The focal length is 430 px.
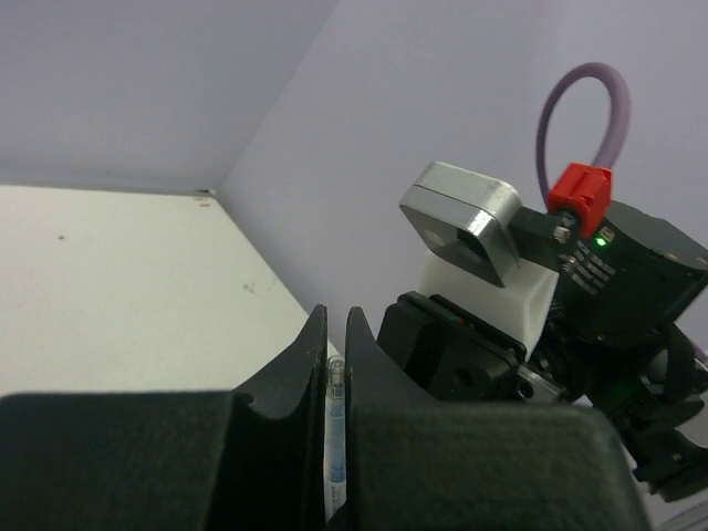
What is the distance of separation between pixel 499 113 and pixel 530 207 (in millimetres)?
165

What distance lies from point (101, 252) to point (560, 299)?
0.643m

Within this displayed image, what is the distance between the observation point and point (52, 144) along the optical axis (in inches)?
25.54

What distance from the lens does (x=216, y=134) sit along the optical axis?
2.852 ft

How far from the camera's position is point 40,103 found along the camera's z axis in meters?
0.592

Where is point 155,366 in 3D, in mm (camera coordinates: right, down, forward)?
(-268, 127, 557)

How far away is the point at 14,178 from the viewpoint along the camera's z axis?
2.108 ft

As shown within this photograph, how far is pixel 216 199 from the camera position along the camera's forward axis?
101.4cm

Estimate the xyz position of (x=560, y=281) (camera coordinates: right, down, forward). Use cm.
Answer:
(9.8, 0.6, 21.1)

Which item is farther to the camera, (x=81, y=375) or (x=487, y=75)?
(x=487, y=75)

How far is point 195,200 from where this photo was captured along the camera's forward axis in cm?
90.3

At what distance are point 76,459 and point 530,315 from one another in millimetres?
155

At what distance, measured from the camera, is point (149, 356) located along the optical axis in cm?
56.2

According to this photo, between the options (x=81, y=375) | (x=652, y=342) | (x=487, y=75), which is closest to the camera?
(x=652, y=342)

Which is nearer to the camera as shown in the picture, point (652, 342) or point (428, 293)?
point (428, 293)

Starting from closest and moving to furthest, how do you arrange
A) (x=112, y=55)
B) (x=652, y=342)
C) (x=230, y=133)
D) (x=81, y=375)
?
(x=652, y=342)
(x=81, y=375)
(x=112, y=55)
(x=230, y=133)

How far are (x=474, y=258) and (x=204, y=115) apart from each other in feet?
2.576

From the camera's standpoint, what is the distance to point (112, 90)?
64.7cm

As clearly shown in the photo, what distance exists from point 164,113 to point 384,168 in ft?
1.316

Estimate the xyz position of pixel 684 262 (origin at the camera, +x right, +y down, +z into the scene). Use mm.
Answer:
(137, -3, 181)

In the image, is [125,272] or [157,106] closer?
[125,272]

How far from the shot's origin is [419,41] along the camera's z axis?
76.5 centimetres

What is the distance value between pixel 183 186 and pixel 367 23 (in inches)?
19.56
